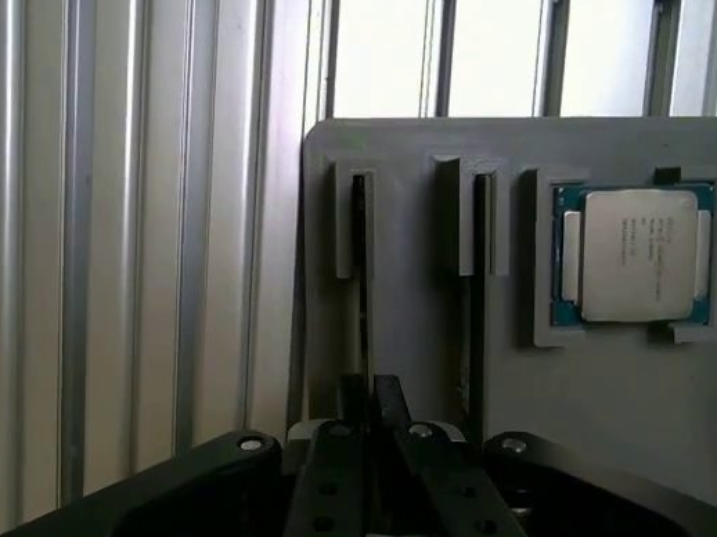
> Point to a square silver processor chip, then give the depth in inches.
(634, 255), 7.0in
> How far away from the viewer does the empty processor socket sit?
This photo doesn't show any empty processor socket.
